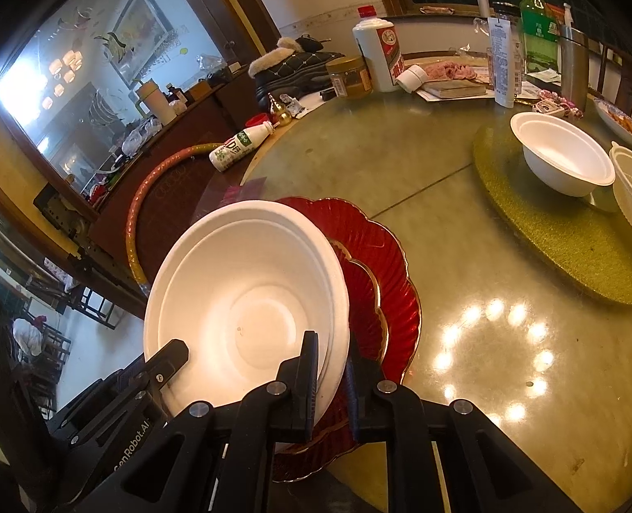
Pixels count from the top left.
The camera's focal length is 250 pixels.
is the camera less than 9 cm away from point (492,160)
No
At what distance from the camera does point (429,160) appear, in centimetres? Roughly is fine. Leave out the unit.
29
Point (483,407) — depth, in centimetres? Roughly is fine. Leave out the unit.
13
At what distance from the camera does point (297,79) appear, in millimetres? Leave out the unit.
517
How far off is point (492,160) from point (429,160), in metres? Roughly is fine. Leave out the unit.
0.08
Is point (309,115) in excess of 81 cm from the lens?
No
